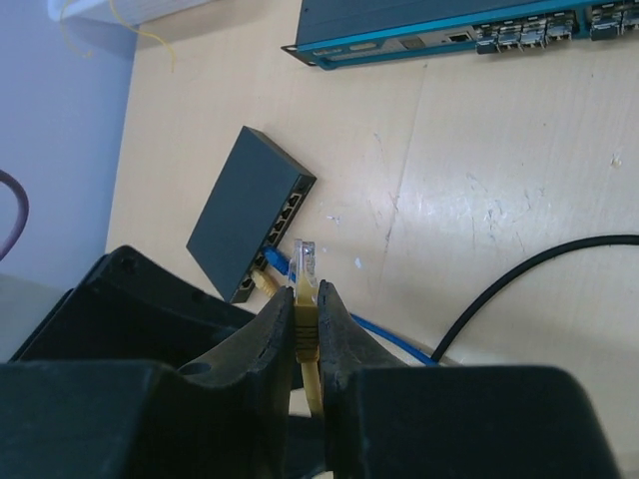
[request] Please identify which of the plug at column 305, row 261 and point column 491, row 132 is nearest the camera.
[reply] The plug at column 305, row 261.
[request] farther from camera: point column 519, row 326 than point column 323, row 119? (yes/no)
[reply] No.
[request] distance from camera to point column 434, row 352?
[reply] 290 millimeters.
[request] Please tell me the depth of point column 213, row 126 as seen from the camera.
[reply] 476 millimeters.
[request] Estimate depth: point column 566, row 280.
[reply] 243 millimeters.
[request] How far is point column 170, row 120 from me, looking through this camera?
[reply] 539 millimeters.
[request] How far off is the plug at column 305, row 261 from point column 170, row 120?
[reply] 478 millimeters.
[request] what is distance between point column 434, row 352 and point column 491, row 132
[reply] 164 millimeters.
